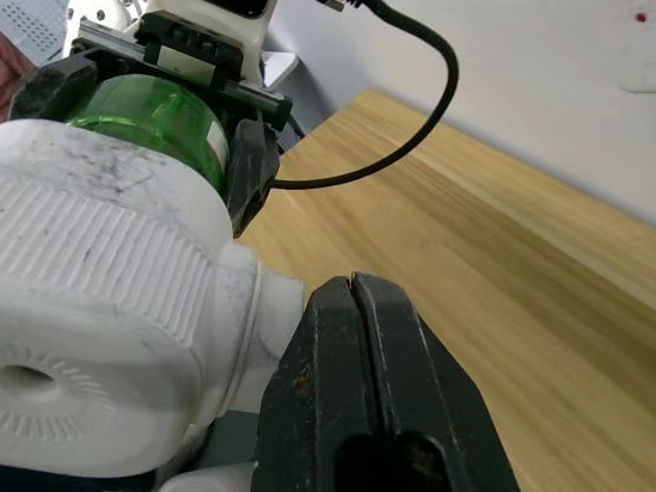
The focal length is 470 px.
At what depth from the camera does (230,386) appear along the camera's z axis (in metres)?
0.089

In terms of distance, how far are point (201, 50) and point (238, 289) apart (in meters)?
0.106

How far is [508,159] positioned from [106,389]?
0.521 m

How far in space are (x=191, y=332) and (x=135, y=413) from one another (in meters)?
0.021

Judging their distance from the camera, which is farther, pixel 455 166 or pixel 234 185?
pixel 455 166

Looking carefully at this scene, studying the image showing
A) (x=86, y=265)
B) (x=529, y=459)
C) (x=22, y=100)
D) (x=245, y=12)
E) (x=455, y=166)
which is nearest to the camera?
(x=86, y=265)

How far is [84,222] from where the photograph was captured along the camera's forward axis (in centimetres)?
7.4

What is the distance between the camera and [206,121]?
5.49 inches

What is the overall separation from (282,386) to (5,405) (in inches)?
2.36

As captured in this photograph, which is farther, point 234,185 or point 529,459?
point 529,459

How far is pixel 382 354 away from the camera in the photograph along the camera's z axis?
67mm

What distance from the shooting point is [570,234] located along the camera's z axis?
0.442 meters

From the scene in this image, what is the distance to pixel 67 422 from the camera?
88 mm

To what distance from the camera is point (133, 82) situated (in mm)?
132

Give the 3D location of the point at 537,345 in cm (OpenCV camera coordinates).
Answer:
(17.6, 8.4, 39.5)

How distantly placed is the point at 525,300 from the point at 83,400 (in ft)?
1.337

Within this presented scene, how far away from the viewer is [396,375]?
6.4 cm

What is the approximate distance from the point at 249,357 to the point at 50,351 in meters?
0.034

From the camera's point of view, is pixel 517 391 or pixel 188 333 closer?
pixel 188 333

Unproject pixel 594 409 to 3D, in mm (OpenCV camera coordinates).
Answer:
(198, 122, 350)

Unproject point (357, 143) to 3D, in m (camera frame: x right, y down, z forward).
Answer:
(0.043, -0.150, 0.685)

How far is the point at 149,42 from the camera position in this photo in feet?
0.505

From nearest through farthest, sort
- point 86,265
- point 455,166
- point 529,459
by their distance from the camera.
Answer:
1. point 86,265
2. point 529,459
3. point 455,166
